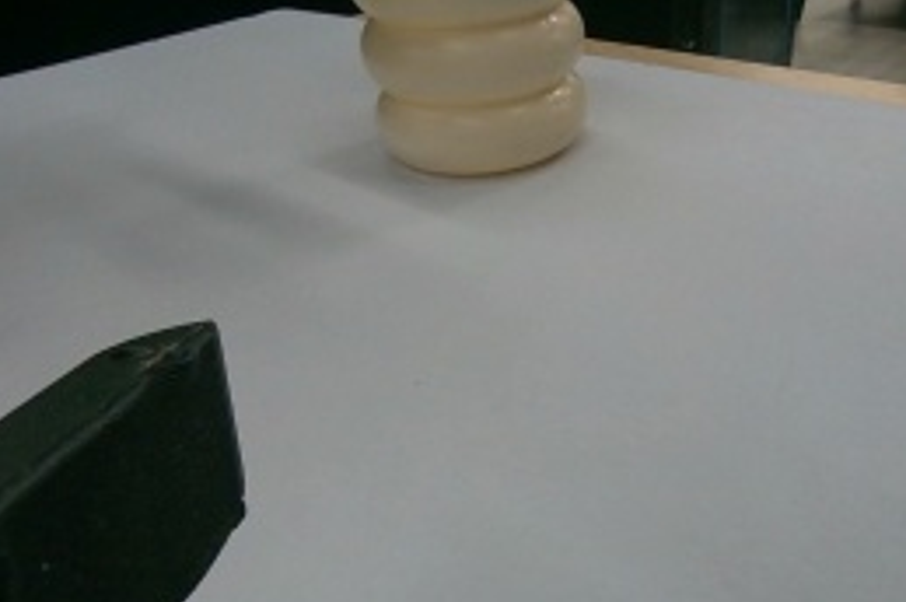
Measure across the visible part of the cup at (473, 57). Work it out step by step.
Real size ≈ 9.5 cm
Endpoints: (365, 57), (578, 57)
Size in the image = 578 - 365 = 213 px
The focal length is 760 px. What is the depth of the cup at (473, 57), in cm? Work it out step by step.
Depth = focal length · real size / size in the image = 760 · 9.5 / 213 = 33.9 cm
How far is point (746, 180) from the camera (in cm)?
33.5
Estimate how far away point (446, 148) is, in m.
0.34
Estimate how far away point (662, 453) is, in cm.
19.9
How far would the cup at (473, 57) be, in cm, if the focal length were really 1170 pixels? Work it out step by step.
Depth = focal length · real size / size in the image = 1170 · 9.5 / 213 = 52.2 cm
